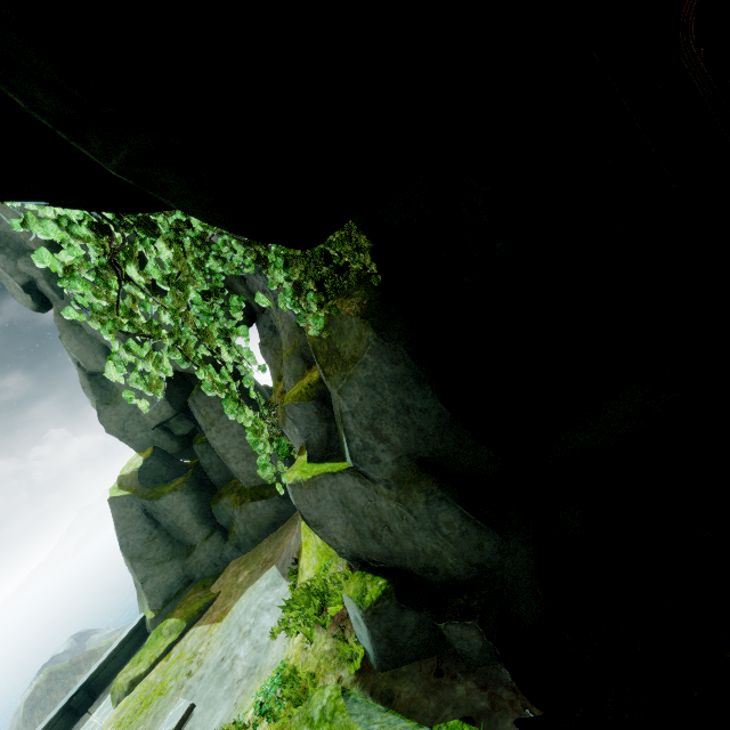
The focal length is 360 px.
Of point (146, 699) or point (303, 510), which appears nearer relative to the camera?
point (303, 510)

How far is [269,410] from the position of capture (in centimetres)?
1097

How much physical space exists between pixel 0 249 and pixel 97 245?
60.2 ft

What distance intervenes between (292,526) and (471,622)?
35.1 feet

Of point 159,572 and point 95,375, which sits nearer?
point 159,572

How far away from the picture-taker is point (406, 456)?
500cm

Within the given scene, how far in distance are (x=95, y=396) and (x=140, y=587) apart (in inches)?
336

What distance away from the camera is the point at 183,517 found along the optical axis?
52.5ft

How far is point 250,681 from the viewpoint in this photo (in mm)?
8148

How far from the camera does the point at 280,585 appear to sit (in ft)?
35.5

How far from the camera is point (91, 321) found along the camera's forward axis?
2.88 metres

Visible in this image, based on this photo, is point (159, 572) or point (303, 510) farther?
point (159, 572)

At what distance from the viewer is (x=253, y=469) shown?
15766 mm

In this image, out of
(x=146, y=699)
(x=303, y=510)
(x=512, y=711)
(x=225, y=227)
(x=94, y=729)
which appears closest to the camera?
(x=225, y=227)

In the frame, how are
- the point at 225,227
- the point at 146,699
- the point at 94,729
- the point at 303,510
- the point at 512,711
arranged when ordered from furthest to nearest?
the point at 94,729 → the point at 146,699 → the point at 303,510 → the point at 512,711 → the point at 225,227

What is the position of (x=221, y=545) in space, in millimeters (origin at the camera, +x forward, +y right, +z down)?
(16094, -6312, 7971)

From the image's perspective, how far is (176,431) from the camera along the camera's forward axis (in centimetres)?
1752

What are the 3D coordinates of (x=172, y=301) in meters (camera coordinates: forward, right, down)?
(3.48, -1.83, -0.60)

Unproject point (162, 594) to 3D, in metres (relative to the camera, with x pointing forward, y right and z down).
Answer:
(15.23, -8.45, 9.59)

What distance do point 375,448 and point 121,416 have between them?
1659 cm

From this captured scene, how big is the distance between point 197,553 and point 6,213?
1536 cm

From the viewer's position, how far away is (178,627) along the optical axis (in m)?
12.7

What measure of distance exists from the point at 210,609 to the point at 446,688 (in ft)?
36.9
